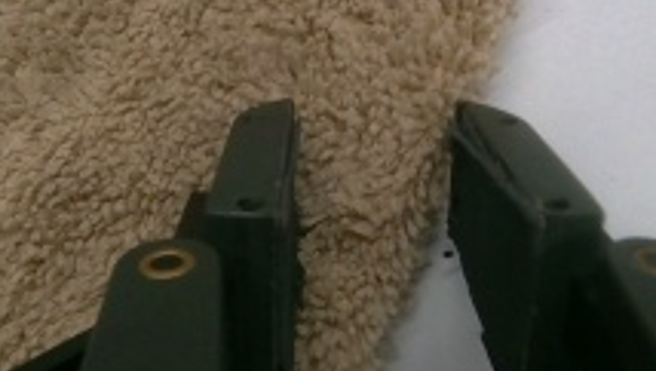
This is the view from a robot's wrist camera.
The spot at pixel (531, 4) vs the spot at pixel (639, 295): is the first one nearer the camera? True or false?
false
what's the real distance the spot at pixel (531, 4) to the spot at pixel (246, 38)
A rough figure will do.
approximately 67 millimetres
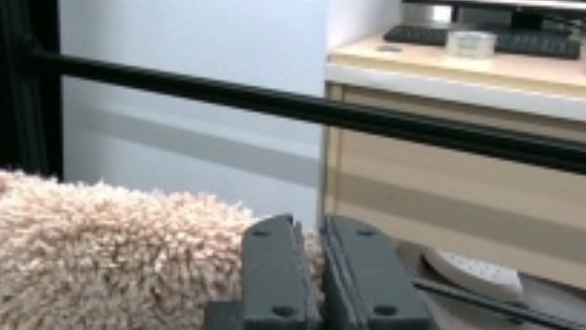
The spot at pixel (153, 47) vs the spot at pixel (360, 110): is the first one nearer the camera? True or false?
false
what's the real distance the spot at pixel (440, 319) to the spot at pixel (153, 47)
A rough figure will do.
approximately 1063 millimetres
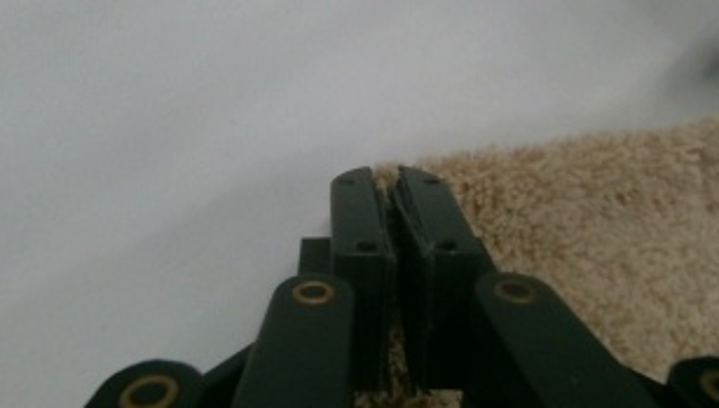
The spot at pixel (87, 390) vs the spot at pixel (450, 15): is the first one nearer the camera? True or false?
true
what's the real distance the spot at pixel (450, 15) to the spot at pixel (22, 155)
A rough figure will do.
approximately 124 millimetres
